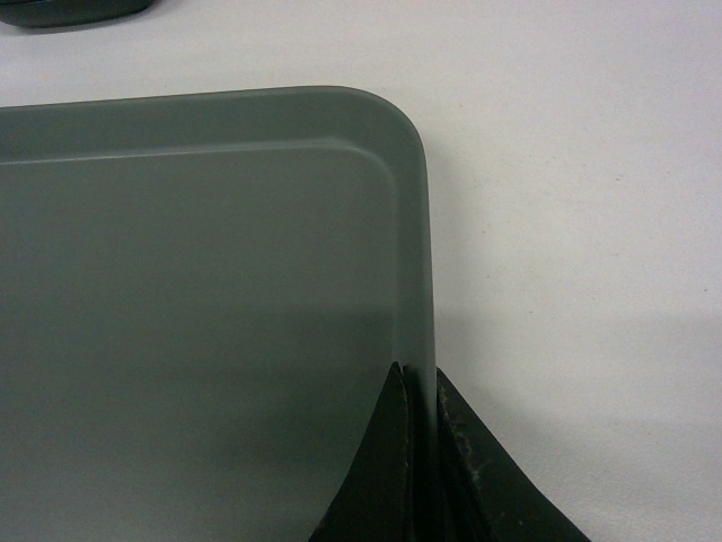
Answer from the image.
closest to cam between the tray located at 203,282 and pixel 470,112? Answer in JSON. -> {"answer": "tray located at 203,282"}
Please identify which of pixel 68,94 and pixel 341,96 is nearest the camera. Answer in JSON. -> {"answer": "pixel 341,96"}
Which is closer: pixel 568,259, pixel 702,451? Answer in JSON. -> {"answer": "pixel 702,451"}
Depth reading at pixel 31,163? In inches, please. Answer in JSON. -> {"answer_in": 6.7}
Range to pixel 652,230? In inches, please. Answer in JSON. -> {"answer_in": 5.0}
